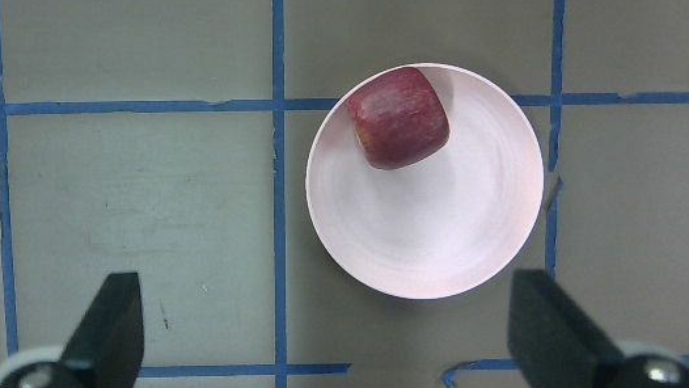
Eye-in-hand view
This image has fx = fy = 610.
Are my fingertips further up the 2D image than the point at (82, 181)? No
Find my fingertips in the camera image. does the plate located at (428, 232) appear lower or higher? Higher
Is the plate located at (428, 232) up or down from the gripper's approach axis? Down
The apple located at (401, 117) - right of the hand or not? Yes
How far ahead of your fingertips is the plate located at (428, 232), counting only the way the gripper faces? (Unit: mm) Roughly 359 millimeters
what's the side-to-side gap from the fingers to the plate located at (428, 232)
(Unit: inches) Right: 4 inches
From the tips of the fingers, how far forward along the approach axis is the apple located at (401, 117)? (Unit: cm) Roughly 30 centimeters
